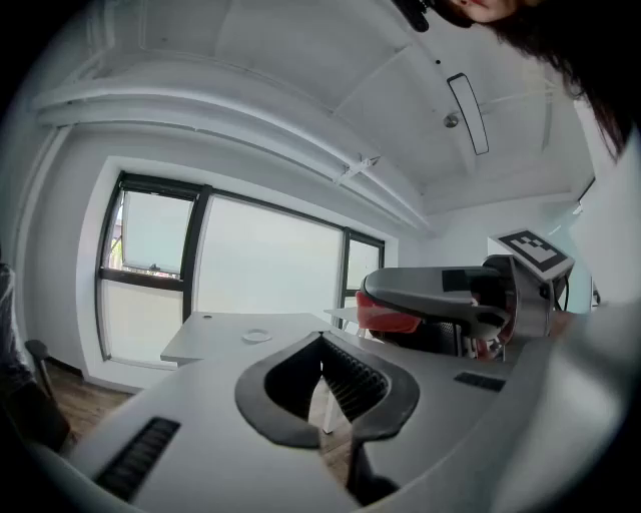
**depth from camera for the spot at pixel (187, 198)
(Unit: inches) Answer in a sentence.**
Along the camera's viewing axis, the spot at pixel (187, 198) is 41.0 inches out.

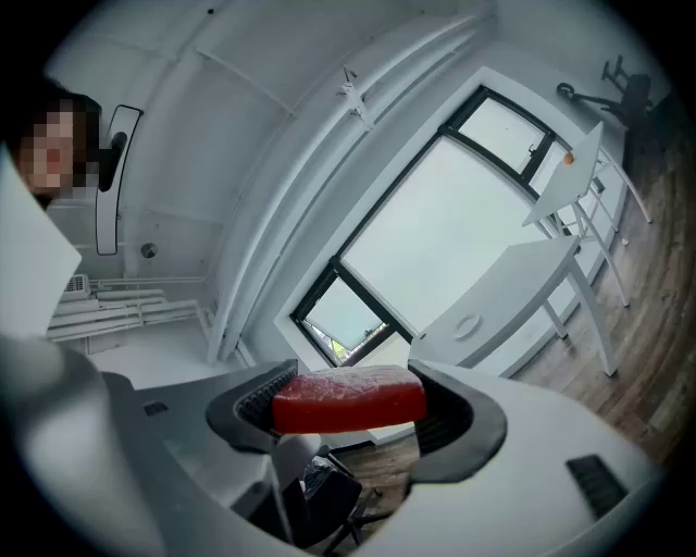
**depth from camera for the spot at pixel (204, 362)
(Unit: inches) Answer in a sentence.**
Along the camera's viewing axis, the spot at pixel (204, 362) is 64.0 inches out.

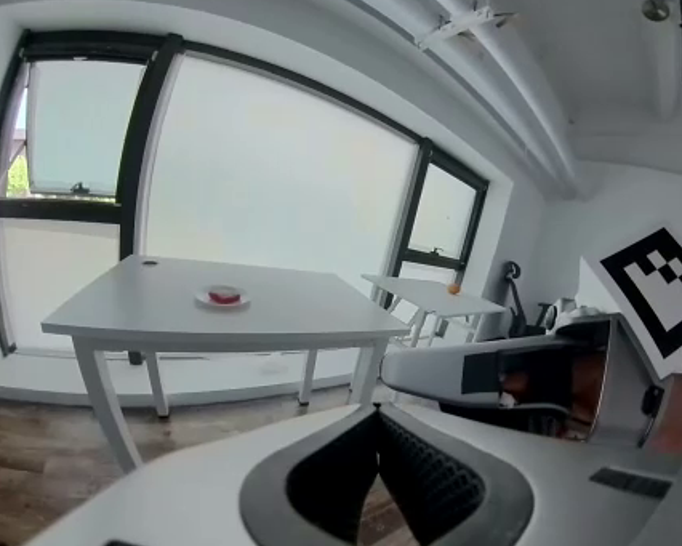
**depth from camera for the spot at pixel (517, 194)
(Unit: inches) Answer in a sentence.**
Along the camera's viewing axis, the spot at pixel (517, 194) is 73.8 inches out.

